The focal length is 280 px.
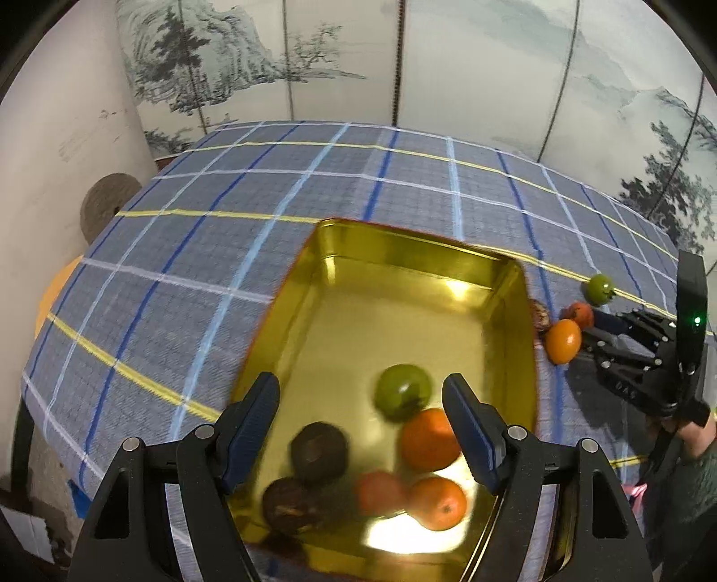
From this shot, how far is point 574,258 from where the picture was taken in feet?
0.914

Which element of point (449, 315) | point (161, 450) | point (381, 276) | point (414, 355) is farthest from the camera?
point (381, 276)

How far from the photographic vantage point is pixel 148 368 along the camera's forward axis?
190 mm

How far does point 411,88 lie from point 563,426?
2.885 ft

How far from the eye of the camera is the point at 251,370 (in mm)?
157

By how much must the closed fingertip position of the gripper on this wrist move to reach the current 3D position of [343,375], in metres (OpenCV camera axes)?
(-0.011, 0.019, 0.066)

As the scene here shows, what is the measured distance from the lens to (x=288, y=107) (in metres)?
0.907

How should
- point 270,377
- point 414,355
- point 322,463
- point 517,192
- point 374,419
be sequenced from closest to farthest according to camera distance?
point 270,377 → point 322,463 → point 374,419 → point 414,355 → point 517,192

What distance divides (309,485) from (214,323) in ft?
0.516

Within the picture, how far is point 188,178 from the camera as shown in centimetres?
37.3

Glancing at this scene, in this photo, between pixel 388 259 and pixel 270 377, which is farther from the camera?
pixel 388 259

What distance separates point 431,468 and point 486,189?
369 millimetres

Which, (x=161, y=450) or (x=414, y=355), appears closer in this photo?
(x=161, y=450)

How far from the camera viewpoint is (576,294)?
24.5 centimetres

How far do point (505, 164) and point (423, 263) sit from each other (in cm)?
36.1

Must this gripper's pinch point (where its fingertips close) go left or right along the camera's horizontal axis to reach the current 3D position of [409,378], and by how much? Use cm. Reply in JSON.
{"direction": "right", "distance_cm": 3.1}

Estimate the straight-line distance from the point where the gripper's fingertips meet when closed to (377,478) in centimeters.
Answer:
6.8

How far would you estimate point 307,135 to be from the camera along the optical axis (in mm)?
448

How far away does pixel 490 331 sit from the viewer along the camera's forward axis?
218mm

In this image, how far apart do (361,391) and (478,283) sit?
146 millimetres

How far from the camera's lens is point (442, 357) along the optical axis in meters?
0.206

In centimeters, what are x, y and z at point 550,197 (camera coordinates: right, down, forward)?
(32.7, -18.1, 36.3)

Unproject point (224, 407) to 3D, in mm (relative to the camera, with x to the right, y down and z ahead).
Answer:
(-101, 79, 179)

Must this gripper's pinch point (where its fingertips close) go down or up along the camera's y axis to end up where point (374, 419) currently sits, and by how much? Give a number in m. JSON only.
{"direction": "down", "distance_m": 0.046}

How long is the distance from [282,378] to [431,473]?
0.417 feet

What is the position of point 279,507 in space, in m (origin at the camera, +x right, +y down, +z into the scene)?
(-0.045, 0.115, 0.118)

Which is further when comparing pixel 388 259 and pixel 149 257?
pixel 149 257
